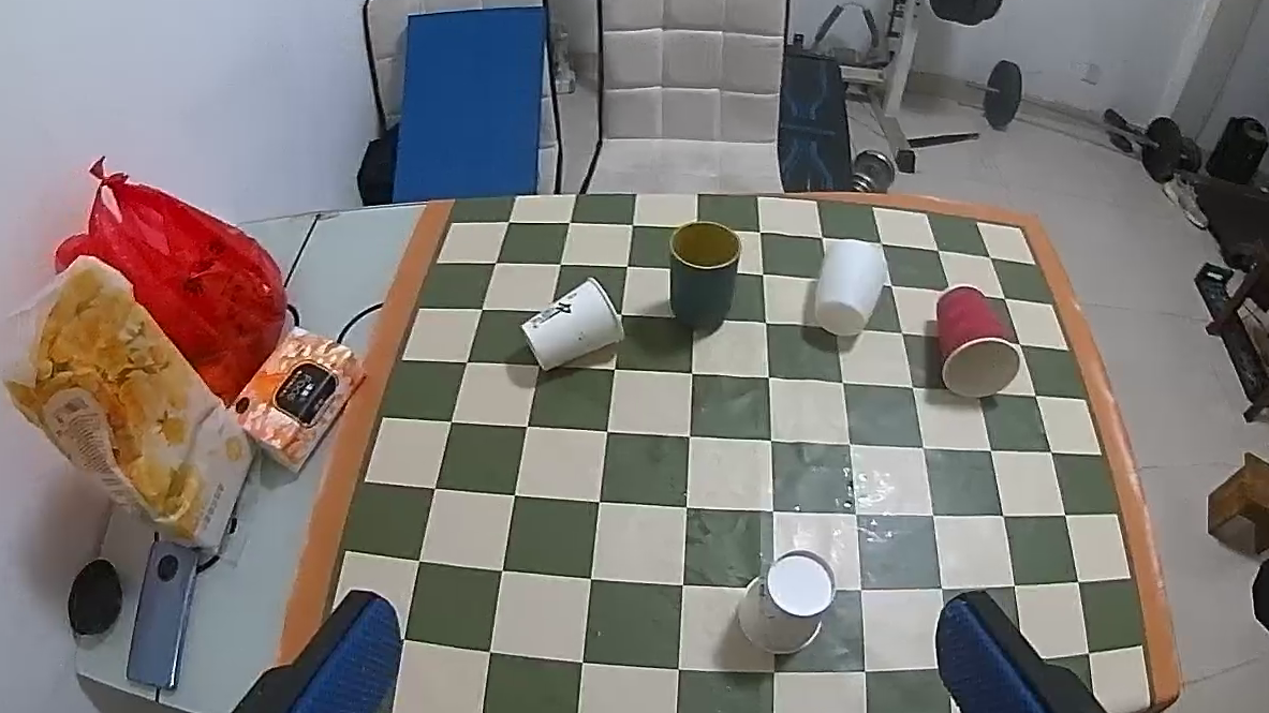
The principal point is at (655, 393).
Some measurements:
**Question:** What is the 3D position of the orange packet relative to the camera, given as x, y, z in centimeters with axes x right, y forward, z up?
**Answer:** (-37.5, 61.1, -0.2)

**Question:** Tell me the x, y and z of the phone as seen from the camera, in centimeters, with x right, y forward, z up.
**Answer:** (-52.4, 51.3, -22.6)

